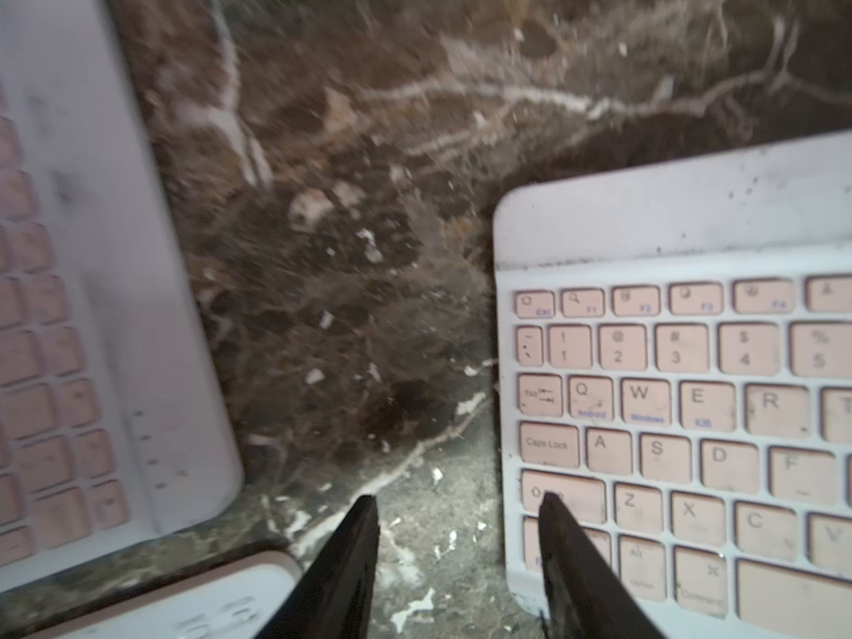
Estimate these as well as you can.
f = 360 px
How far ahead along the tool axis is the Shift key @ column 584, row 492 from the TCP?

1.6 cm forward.

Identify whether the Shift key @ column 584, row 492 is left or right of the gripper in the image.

Right, judging by the image.

